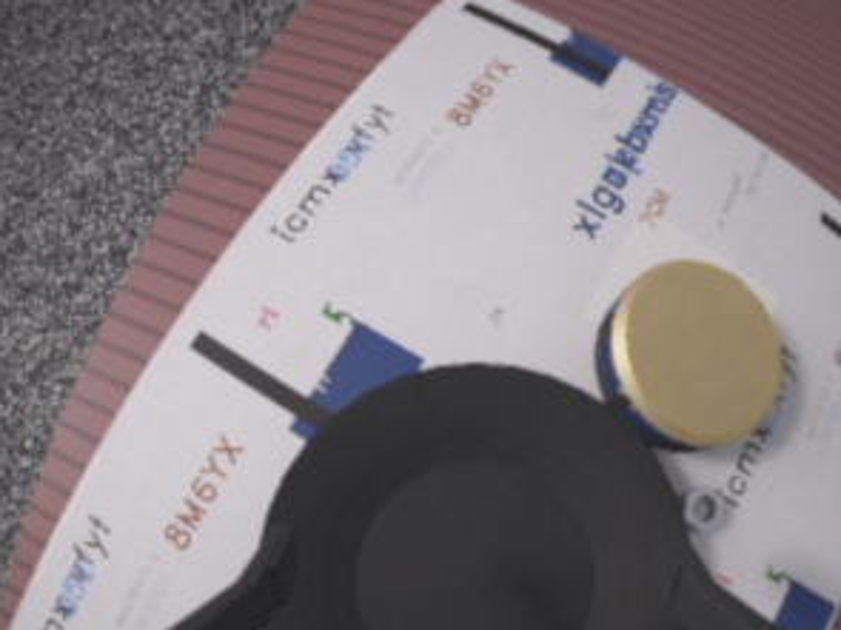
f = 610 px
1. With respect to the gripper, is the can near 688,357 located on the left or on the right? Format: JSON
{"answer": "right"}
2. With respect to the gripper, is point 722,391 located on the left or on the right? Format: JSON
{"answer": "right"}
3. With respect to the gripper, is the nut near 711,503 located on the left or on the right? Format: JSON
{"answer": "right"}
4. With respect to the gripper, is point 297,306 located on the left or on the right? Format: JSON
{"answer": "left"}
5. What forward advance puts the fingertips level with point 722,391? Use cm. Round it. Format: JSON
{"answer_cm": 9}
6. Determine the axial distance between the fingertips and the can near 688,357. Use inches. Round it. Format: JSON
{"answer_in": 4}
